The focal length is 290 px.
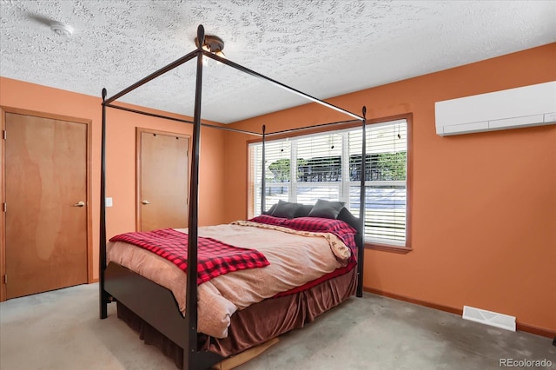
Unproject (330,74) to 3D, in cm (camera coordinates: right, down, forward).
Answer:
(56, -118, 309)

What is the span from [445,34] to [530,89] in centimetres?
88

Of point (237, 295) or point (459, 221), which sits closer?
point (237, 295)

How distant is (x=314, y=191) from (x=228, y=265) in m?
2.34

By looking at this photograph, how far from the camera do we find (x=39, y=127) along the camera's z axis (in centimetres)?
341

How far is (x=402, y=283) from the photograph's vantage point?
3.22 meters

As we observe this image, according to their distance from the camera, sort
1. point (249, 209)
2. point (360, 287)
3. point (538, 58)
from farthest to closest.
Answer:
point (249, 209) → point (360, 287) → point (538, 58)

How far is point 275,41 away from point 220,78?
105 cm

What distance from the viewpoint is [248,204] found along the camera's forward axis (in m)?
5.00

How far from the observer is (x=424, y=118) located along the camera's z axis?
3086 mm

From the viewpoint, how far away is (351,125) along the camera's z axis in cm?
370

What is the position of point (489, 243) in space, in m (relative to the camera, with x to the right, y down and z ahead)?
(1.96, 0.54, 2.69)

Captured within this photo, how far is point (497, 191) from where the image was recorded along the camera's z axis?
105 inches

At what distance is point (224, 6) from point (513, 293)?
3.30m

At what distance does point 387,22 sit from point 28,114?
388 centimetres

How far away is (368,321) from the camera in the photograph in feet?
8.87

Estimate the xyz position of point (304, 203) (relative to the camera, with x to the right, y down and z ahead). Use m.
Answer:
(0.38, 0.27, 4.20)

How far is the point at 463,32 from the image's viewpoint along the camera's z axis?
226 centimetres

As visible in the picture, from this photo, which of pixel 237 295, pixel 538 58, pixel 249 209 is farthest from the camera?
pixel 249 209

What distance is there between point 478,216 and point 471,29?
1.64 meters

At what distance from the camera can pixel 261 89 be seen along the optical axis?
3.57 m

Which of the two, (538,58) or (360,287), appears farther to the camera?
(360,287)
